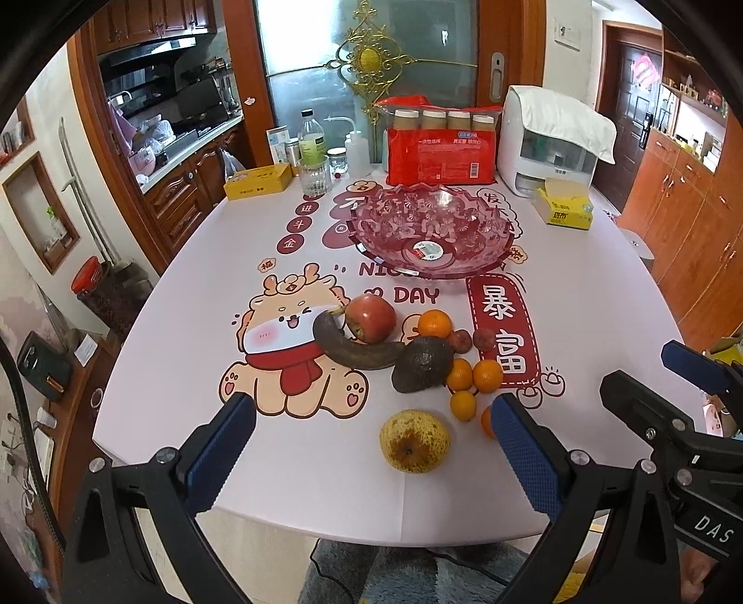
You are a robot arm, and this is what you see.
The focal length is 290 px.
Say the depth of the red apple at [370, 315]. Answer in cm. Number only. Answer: 34.8
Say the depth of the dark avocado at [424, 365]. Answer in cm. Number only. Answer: 29.7
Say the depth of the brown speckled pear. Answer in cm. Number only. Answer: 25.1
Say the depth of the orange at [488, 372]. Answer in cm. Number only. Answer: 31.2
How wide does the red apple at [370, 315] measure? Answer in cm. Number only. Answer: 6.5
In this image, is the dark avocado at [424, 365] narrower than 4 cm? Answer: no
